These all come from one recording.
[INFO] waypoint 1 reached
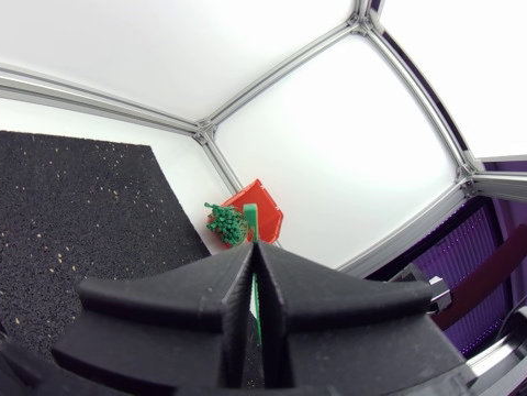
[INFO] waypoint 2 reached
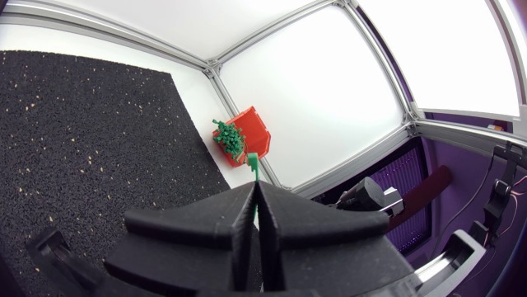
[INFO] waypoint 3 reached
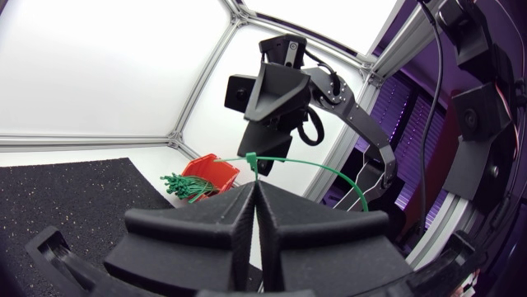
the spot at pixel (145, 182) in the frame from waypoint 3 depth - 51cm
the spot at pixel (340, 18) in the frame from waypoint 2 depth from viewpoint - 70cm
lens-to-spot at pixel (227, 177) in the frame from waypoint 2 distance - 53cm
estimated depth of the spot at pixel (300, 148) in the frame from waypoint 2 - 83cm
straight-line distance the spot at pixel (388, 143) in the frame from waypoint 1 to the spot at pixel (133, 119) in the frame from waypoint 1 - 79cm
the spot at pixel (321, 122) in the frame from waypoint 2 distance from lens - 79cm
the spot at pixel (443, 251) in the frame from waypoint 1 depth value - 227cm
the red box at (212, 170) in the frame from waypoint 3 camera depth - 74cm
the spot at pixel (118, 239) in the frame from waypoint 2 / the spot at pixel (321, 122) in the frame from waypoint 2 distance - 81cm
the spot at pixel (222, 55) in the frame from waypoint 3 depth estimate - 89cm
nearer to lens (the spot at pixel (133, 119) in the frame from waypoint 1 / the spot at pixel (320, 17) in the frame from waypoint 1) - the spot at pixel (133, 119) in the frame from waypoint 1
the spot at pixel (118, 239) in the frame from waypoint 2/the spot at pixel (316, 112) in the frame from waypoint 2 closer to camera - the spot at pixel (118, 239) in the frame from waypoint 2
